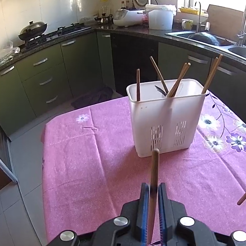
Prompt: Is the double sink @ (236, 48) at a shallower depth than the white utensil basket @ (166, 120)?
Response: no

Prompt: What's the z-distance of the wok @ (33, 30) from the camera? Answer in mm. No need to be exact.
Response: approximately 1345 mm

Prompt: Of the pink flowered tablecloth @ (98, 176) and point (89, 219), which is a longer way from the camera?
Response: the pink flowered tablecloth @ (98, 176)

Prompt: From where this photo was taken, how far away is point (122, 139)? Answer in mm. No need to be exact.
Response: approximately 437 mm

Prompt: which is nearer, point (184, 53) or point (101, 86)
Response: point (184, 53)

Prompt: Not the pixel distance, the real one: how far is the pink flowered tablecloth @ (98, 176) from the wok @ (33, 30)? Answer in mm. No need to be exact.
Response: approximately 1680 mm

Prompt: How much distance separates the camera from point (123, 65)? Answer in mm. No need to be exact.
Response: approximately 1515 mm

